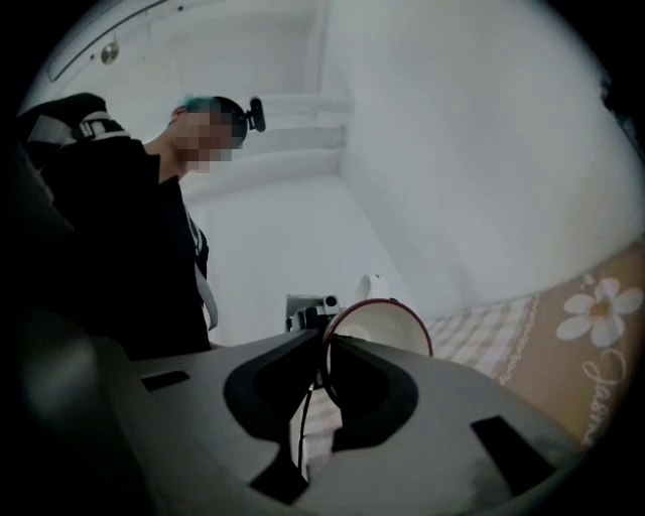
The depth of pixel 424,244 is 569 mm.
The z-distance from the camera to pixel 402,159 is 527 mm.
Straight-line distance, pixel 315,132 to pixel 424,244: 849 mm.
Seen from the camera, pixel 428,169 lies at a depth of 440 mm.
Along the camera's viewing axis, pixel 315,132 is 754 mm out.
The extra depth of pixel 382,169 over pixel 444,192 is 243 mm.
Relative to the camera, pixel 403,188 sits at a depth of 584 mm.
